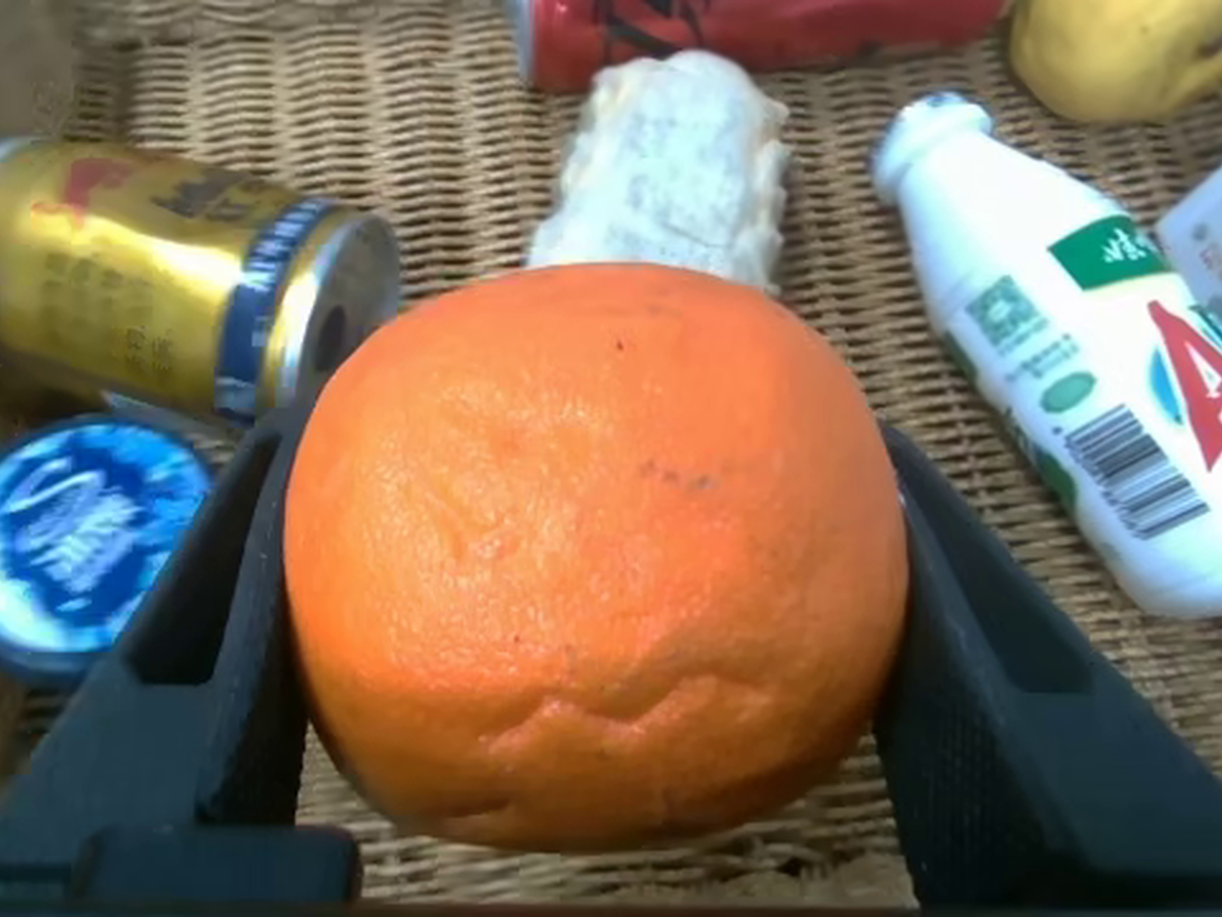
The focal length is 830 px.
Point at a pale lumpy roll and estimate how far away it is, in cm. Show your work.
Position in the image: (675, 164)
Edges: (570, 153), (782, 176)
Span in pixels = sqrt((782 - 570)^2 + (176 - 153)^2) = 213 px
Physical span: about 5.7 cm
Depth = focal length * physical span / span in pixels = 830 * 5.7 / 213 = 22.2 cm
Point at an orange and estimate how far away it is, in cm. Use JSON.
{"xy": [596, 520], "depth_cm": 7.1}
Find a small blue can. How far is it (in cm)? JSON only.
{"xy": [52, 533], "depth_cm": 13.1}
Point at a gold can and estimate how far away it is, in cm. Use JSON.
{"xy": [159, 276], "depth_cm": 17.9}
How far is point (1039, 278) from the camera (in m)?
0.201
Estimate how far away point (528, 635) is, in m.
0.070
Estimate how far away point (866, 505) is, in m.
0.079
